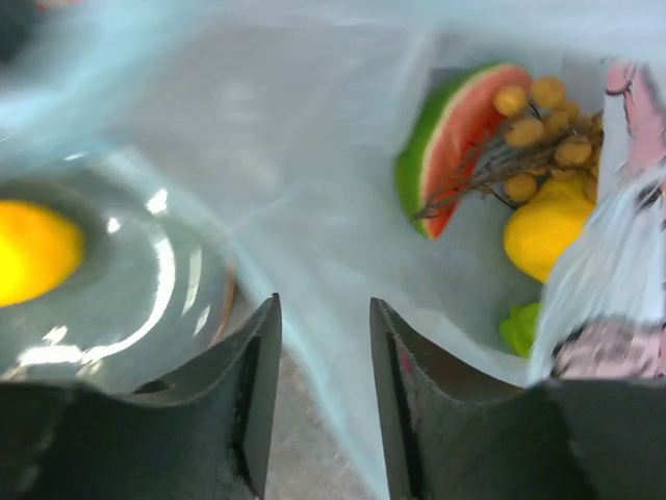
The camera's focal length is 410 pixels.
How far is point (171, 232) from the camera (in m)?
0.305
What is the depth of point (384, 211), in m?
0.331
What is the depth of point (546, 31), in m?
0.335
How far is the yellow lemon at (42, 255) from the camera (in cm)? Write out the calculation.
Physical span ≈ 5.6 cm
Edge pixels: (42, 207), (42, 294)
Span in pixels = 294 - 207 = 87 px
Depth = focal length * physical span / span in pixels = 410 * 5.6 / 87 = 26.4 cm
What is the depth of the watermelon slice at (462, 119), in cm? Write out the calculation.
Physical span ≈ 13.2 cm
Edge pixels: (406, 212), (496, 64)
Span in pixels = sqrt((496 - 406)^2 + (212 - 64)^2) = 173 px
Depth = focal length * physical span / span in pixels = 410 * 13.2 / 173 = 31.3 cm
